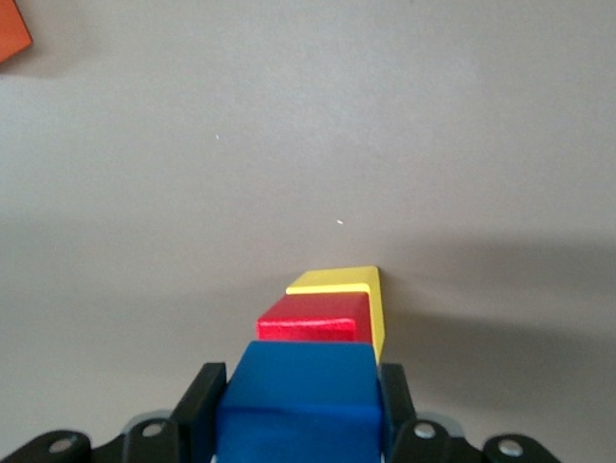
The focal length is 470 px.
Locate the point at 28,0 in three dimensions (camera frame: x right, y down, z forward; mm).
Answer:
(-201, -166, 345)

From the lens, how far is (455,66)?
0.278 metres

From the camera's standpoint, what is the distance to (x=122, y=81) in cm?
33.5

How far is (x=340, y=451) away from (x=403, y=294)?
18.1 cm

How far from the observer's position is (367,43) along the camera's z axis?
0.290 m

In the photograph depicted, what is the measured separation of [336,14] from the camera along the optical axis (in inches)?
11.48

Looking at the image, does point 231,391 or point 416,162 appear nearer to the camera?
point 231,391

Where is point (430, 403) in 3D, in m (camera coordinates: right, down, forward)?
(0.082, 0.115, 0.313)

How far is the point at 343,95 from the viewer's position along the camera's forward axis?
29.8cm

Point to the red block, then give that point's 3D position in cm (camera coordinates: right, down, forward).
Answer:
(311, 322), at (0.2, 4.2, 21.8)

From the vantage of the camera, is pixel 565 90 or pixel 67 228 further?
pixel 67 228

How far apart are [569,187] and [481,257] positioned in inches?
2.63

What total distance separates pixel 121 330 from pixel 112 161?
0.127m

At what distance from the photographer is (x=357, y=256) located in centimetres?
31.1

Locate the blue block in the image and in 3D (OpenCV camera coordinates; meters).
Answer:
(298,418), at (-0.002, 0.053, 0.136)

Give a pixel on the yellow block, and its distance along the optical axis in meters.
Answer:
(345, 280), 0.278 meters

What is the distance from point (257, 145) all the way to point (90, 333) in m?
0.198

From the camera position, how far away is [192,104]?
1.064 ft

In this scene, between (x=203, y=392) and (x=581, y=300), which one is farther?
(x=581, y=300)

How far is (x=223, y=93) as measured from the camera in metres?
0.318
